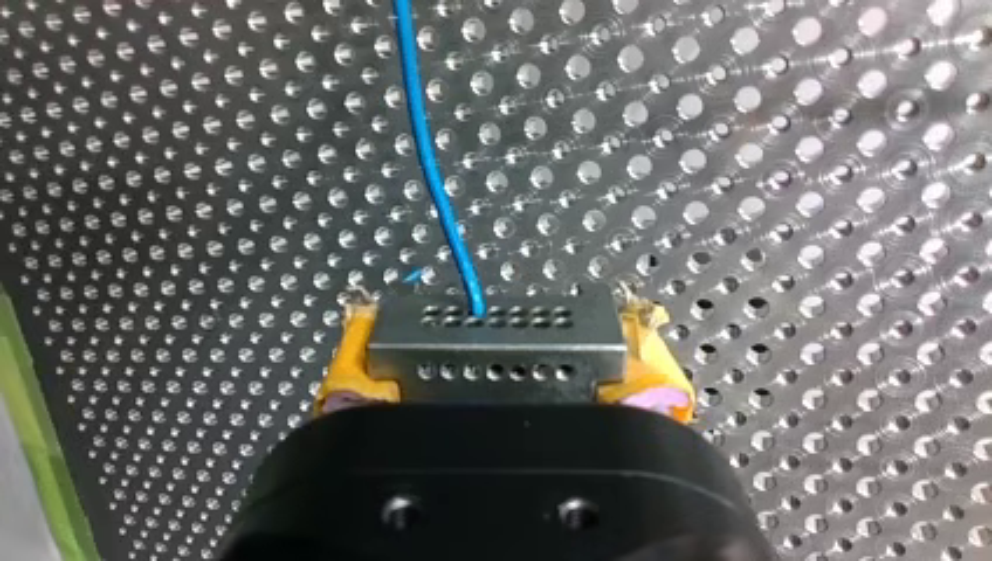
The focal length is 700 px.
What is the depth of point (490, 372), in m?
0.12
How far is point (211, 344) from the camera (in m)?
0.39
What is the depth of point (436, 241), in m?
0.32
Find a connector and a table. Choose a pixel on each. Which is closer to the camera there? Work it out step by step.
Connector: pixel (499, 328), depth ~ 12.1 cm
Table: pixel (759, 176), depth ~ 26.0 cm
Compare the depths: 12.1 < 26.0
Closer: connector
